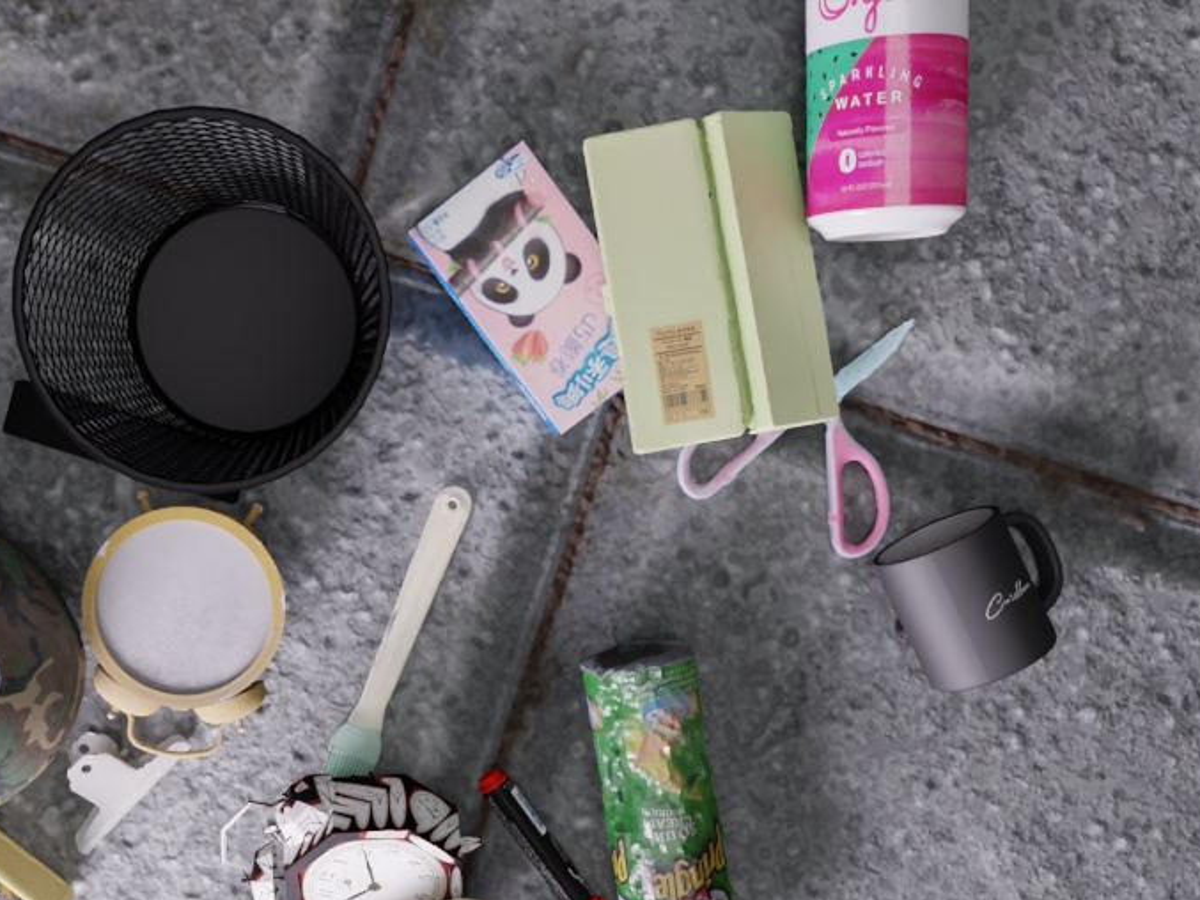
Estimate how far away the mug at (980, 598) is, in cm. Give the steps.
Opposite edges: (896, 623), (1061, 559)
Real size across the line of sight ≈ 10.7 cm
Size in pixels = √((1061 − 896)² + (623 − 559)²) = 177 px
Focal length ≈ 1630 px
Distance = focal length × real size ÷ size in pixels = 1630 × 10.7 ÷ 177 = 98.5 cm
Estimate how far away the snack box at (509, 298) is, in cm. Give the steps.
Opposite edges: (464, 185), (618, 391)
Real size across the line of sight ≈ 15.4 cm
Size in pixels = √((618 − 464)² + (391 − 185)²) = 257 px
Distance = focal length × real size ÷ size in pixels = 1630 × 15.4 ÷ 257 = 97.7 cm
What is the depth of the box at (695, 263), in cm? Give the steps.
Opposite edges: (685, 120), (737, 438)
Real size across the line of sight ≈ 18.8 cm
Size in pixels = √((737 − 685)² + (438 − 120)²) = 322 px
Distance = focal length × real size ÷ size in pixels = 1630 × 18.8 ÷ 322 = 95.2 cm
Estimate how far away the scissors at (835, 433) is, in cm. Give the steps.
Opposite edges: (675, 463), (912, 327)
Real size across the line of sight ≈ 16.7 cm
Size in pixels = √((912 − 675)² + (463 − 327)²) = 273 px
Distance = focal length × real size ÷ size in pixels = 1630 × 16.7 ÷ 273 = 99.7 cm
